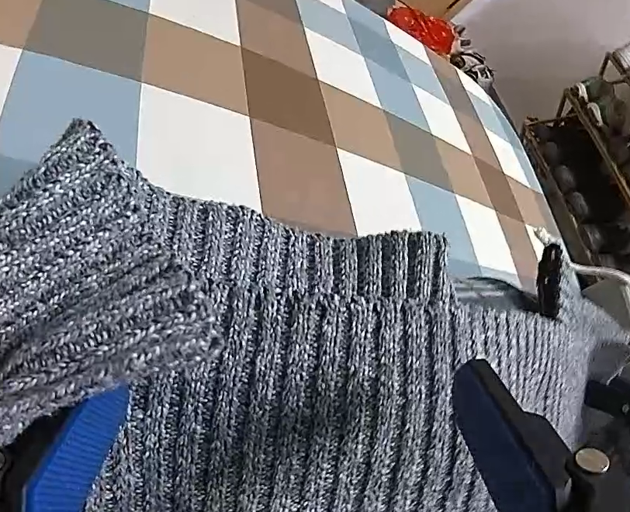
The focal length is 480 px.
I need to know: is the point at (575, 153) nearer the camera than the point at (532, 83) is? (yes/no)

yes

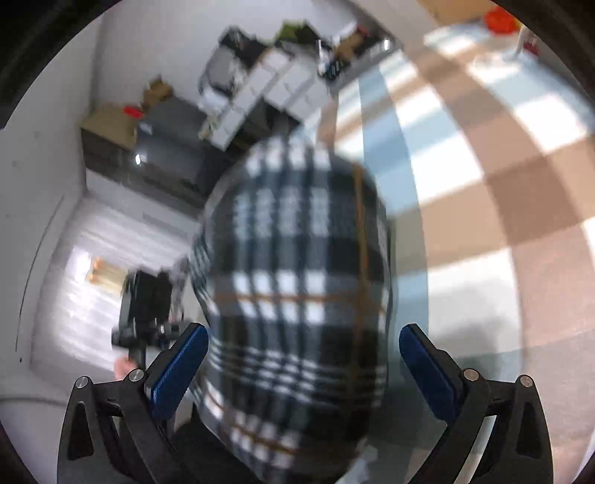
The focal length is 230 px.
I need to know: is the point at (304, 79) nearer the camera than the point at (219, 104) is? (yes/no)

yes

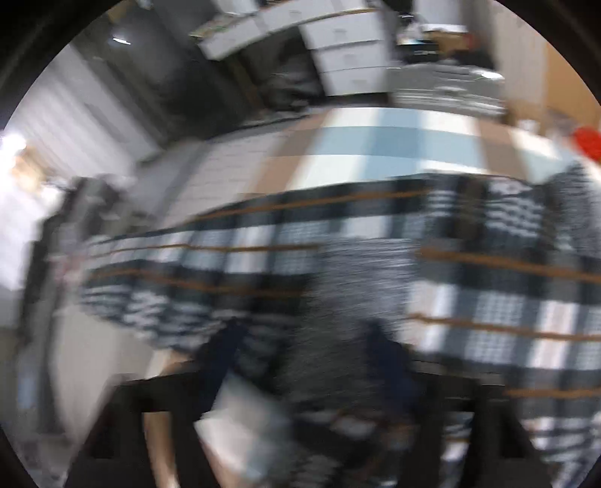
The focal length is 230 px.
I need to know: is the point at (217, 112) nearer the camera than the point at (376, 83) is? (yes/no)

no

